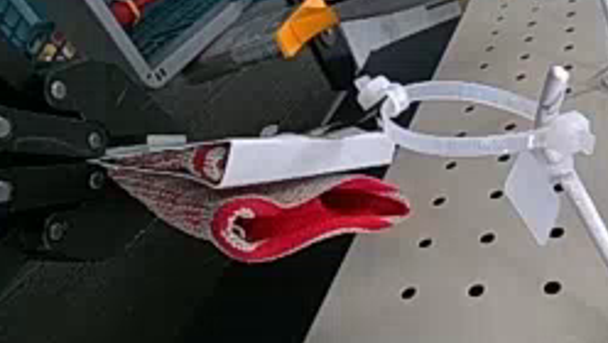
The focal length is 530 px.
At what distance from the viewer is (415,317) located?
203mm

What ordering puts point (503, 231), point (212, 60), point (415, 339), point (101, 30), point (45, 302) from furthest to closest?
point (45, 302) > point (212, 60) > point (101, 30) > point (503, 231) > point (415, 339)

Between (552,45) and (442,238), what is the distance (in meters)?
0.187

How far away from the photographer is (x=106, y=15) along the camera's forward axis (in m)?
0.310

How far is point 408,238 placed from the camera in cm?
24.3

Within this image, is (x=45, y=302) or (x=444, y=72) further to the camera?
(x=45, y=302)

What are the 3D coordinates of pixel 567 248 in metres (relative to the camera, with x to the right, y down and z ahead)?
(0.102, 0.030, 0.193)

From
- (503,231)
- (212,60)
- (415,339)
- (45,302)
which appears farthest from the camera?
(45,302)

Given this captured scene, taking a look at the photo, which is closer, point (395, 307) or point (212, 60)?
point (395, 307)

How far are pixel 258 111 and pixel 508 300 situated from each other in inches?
19.29

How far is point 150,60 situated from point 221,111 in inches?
9.80

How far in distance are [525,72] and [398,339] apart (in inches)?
8.04

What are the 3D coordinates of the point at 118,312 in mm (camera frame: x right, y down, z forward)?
(-146, 114, 465)

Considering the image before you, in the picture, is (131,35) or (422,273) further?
(131,35)

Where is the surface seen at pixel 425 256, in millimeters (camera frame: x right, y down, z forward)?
(53, 37, 229)

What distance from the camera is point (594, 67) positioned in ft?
0.944

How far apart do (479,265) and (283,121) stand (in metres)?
0.490

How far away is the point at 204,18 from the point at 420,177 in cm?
19.8

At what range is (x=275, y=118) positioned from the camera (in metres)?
0.670

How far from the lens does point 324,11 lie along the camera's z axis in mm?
330

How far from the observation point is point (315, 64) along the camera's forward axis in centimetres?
76.2

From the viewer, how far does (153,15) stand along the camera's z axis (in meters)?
0.493

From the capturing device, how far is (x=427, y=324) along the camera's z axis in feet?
0.651
